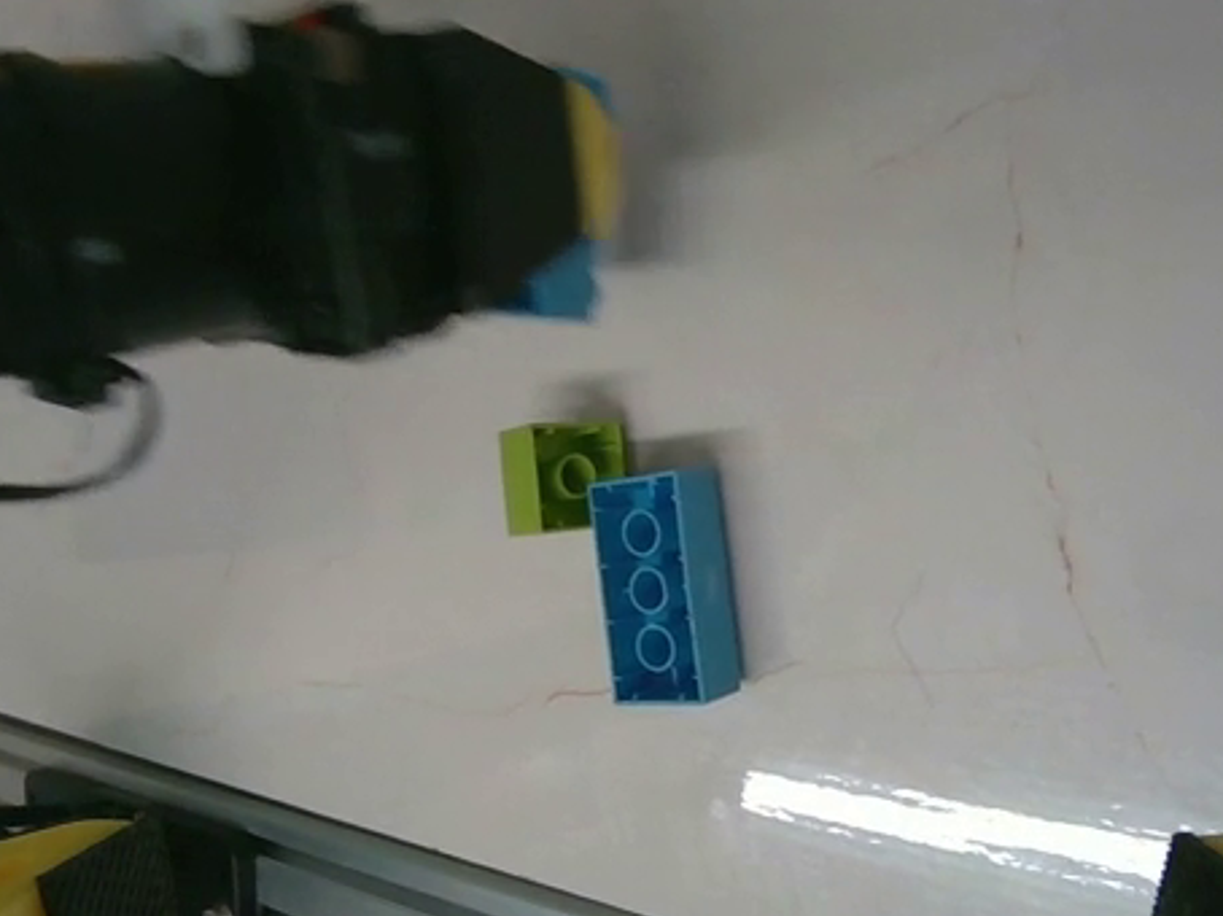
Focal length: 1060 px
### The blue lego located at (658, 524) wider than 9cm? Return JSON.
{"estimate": false}

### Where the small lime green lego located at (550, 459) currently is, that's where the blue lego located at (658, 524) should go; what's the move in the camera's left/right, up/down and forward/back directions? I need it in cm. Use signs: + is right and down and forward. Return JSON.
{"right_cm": -3.1, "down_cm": -1.8, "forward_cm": 1.7}

